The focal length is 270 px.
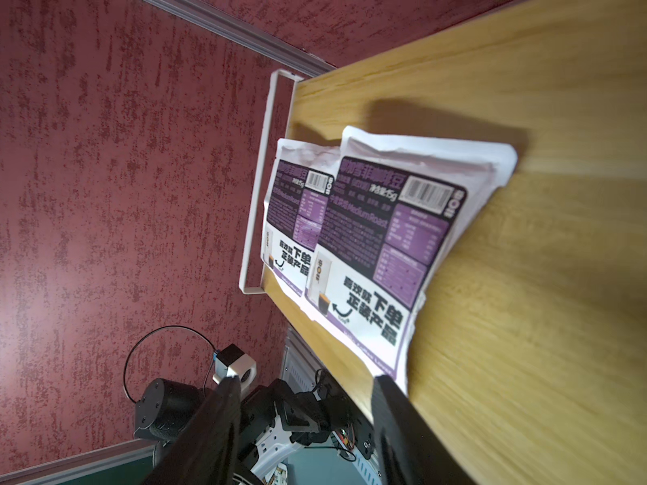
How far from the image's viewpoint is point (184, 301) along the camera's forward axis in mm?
701

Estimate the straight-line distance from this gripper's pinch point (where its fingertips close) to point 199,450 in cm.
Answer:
3.8

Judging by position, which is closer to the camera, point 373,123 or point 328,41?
point 373,123

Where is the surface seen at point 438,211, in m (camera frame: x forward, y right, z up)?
(0.121, 0.049, 0.013)

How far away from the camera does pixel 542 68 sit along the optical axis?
0.105 meters

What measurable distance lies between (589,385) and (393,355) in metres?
0.065

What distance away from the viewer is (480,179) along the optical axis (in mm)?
115

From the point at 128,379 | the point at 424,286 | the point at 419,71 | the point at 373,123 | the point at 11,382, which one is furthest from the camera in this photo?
the point at 128,379

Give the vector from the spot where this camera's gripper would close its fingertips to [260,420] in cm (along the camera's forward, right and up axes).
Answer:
(29.0, -8.4, -18.7)

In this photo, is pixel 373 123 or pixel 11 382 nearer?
pixel 373 123

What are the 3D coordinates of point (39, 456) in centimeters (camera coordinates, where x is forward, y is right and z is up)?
(59.4, -66.9, -47.2)

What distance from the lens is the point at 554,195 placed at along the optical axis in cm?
10.1

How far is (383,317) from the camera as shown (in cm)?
13.8

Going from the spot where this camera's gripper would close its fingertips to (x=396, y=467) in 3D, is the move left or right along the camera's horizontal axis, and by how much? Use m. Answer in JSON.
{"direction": "right", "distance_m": 0.028}

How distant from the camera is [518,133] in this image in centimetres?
11.1

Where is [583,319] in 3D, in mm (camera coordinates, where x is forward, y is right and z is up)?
(94, 82, -23)

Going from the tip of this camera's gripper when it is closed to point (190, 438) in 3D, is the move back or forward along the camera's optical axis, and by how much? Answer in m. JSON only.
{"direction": "back", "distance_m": 0.031}

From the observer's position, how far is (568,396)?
96 mm

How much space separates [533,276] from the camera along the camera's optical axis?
4.12 inches

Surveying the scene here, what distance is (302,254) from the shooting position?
21.2 cm

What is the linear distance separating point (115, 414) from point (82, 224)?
0.469 meters

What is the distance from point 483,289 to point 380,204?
0.188 ft

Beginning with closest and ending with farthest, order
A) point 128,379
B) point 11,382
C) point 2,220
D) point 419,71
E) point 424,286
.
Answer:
1. point 424,286
2. point 419,71
3. point 2,220
4. point 11,382
5. point 128,379

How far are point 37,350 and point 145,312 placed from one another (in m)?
0.212

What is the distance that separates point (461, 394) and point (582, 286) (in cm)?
6.0

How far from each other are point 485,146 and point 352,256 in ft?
0.256

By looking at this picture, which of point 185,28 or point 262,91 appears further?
point 262,91
